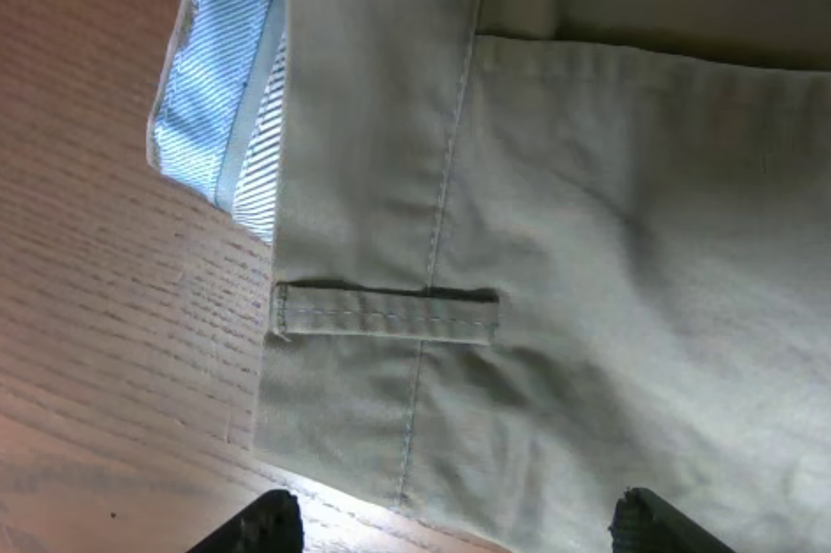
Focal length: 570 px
the khaki garment at (650, 261) separation from fingertips:
105 mm
